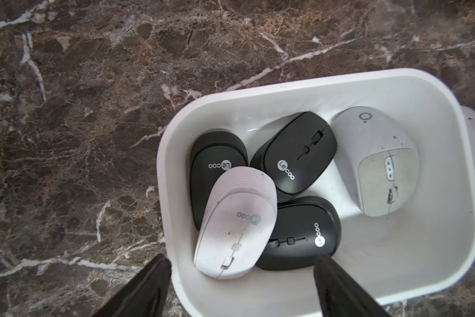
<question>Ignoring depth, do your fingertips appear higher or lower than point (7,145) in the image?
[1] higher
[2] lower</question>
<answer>2</answer>
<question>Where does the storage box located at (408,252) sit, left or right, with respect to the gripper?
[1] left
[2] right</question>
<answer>2</answer>
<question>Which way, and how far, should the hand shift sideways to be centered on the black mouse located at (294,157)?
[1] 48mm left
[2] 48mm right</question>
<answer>2</answer>
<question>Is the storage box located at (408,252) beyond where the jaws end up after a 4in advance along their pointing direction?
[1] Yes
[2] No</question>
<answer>2</answer>
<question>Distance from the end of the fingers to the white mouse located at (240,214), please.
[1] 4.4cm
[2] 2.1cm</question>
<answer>1</answer>
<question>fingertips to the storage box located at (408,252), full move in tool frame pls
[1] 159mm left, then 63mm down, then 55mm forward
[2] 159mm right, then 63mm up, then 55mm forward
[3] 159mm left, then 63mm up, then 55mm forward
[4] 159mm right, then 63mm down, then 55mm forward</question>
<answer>4</answer>
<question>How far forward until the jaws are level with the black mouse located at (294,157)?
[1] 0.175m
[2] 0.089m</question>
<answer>2</answer>
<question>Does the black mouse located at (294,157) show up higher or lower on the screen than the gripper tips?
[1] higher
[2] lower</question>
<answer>1</answer>
